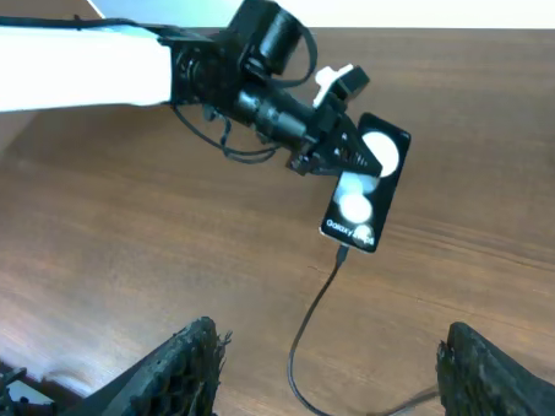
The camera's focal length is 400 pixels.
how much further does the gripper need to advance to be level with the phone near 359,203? 0.34 metres
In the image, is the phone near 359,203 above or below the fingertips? above
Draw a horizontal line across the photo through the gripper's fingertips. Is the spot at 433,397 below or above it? below
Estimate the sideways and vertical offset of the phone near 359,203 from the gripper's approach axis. right 0.03 metres; down 0.13 metres
